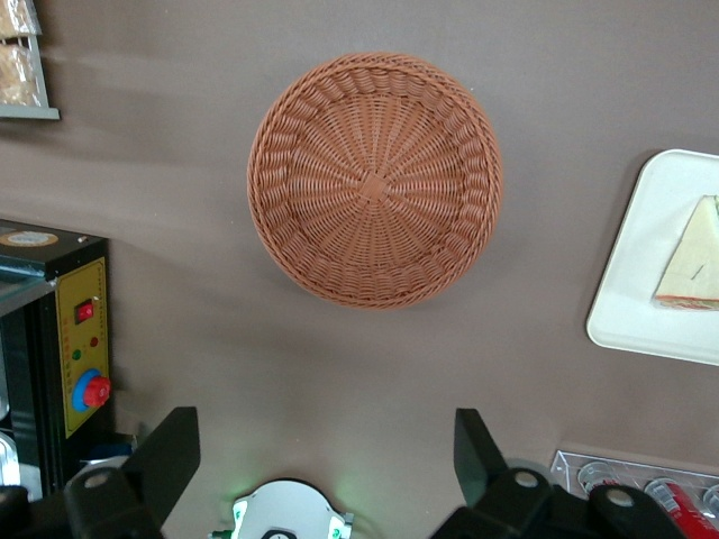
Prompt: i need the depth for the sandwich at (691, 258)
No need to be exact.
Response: It's about 53 centimeters away.

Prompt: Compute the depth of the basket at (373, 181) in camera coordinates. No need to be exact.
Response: 54 centimeters.

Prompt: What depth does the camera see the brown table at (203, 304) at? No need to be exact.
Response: Roughly 62 centimeters.

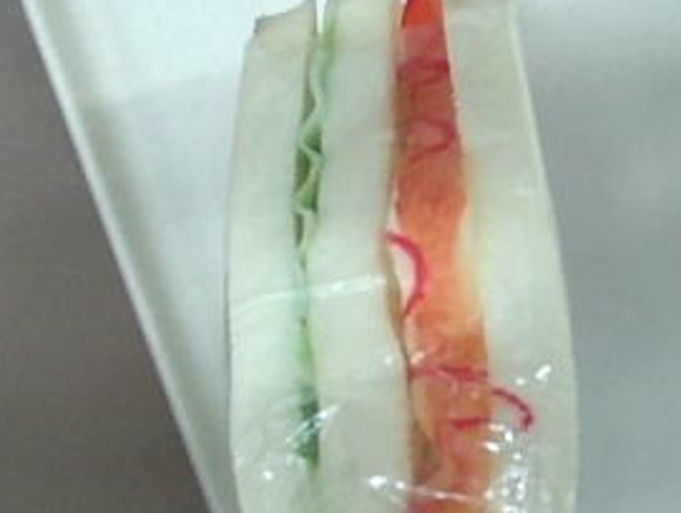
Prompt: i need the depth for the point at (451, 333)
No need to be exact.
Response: It's about 13 centimeters away.

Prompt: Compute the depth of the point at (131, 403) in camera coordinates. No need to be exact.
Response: 29 centimeters.

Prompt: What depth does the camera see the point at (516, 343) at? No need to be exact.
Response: Roughly 13 centimeters.

